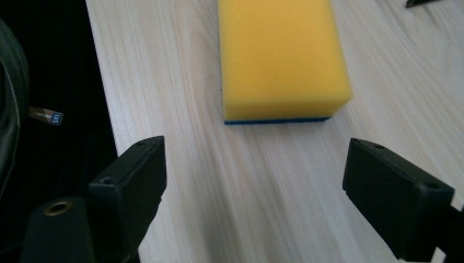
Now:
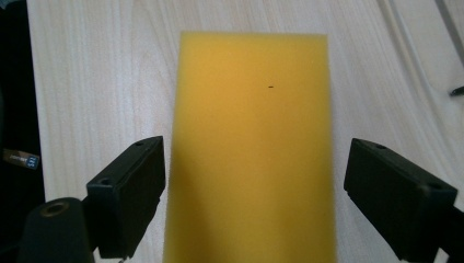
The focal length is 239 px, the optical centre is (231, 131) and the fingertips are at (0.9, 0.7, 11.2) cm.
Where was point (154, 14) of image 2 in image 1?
out of view
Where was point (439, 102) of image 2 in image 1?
[398, 12]
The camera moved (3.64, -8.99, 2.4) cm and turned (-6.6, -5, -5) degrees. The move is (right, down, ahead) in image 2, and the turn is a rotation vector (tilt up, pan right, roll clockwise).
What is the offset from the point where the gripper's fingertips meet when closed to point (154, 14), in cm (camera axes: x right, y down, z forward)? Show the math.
In image 1: out of view, so can't triangulate
Depth ≈ 15.2 cm
Right of the camera = (x − centre x) × depth / focal length = (154 − 231) × 15.2 / 239 = -4.9 cm
Down from the camera = (y − centre y) × depth / focal length = (14 − 131) × 15.2 / 239 = -7.4 cm
Offset = (right, down, depth) − fingertips = (-4.9, -7.4, 15.2) − (0.9, 0.7, 11.2) = (-5.8, -8.1, 4.0) cm
Between the fingers? no
